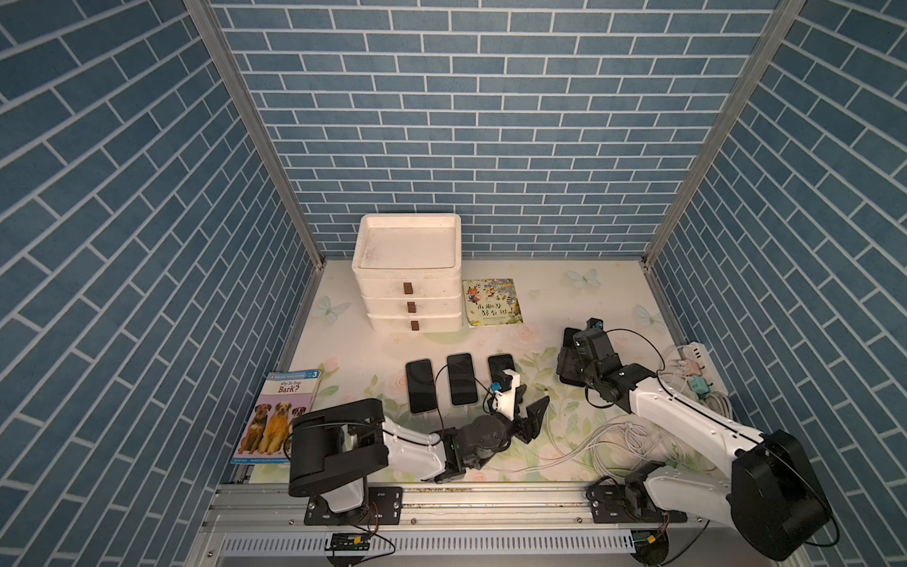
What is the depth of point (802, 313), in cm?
69.7
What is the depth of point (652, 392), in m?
0.571
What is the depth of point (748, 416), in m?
0.841
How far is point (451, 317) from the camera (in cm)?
98.0
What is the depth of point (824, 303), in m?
0.656
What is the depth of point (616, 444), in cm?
82.7
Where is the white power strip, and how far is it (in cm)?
(697, 352), 97.8 cm
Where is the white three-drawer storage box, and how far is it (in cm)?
(407, 269), 86.4 cm
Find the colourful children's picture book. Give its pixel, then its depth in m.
(491, 302), 1.107 m
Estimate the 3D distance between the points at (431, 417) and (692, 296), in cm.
84.0
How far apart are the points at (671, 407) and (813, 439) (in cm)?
40.7
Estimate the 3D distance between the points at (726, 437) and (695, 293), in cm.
68.2
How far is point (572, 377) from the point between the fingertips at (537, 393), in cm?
9.7
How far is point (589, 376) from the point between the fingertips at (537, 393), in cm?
12.1
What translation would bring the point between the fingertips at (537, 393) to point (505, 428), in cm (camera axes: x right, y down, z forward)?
-7.8, 4.1, -8.5
